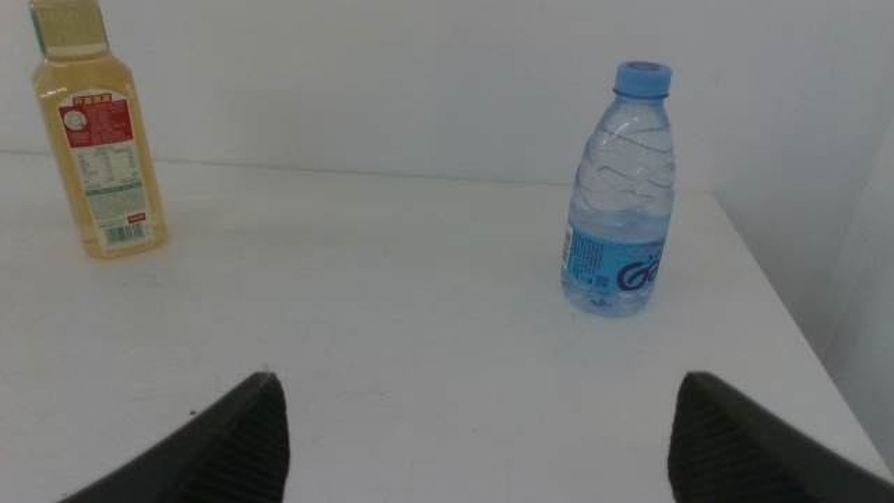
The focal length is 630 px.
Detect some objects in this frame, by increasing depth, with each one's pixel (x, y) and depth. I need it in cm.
1. clear plastic water bottle: [622, 200], 38.7 cm
2. yellow liquid bottle: [88, 102], 42.0 cm

